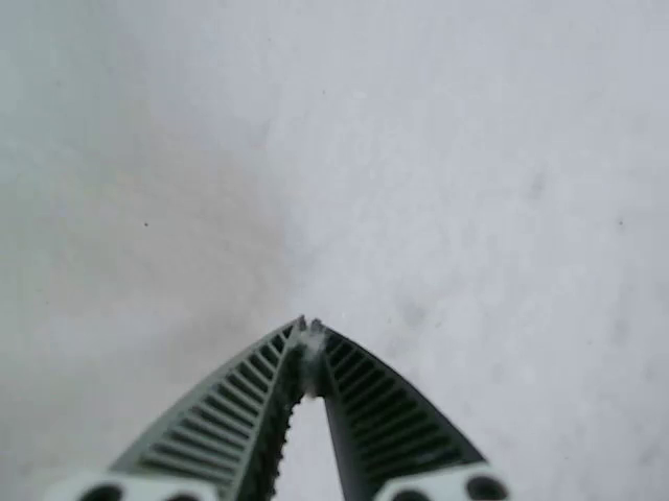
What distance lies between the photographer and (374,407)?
93 millimetres

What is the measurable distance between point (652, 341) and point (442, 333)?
2.69 inches

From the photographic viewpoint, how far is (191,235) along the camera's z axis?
14.5 centimetres

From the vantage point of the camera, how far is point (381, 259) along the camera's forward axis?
0.148m

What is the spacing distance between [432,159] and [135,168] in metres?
0.091

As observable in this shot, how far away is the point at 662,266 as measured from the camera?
0.152 m

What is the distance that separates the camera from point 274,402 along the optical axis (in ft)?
0.311

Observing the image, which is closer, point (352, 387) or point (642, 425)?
point (352, 387)

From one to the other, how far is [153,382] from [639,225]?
6.31 inches

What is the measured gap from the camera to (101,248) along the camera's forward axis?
143 millimetres

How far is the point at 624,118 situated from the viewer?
152mm

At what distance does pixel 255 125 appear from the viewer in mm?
146

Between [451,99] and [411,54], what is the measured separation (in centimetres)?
1.9

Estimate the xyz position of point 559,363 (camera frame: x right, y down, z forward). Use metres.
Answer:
(0.072, 0.036, 0.150)

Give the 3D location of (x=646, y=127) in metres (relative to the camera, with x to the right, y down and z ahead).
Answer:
(0.101, -0.040, 0.152)

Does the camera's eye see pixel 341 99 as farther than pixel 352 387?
Yes

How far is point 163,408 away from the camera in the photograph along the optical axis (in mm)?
144

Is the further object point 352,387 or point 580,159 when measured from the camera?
point 580,159

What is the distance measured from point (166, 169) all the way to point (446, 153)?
0.285ft

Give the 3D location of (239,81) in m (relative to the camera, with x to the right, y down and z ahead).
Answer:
(-0.029, -0.052, 0.146)
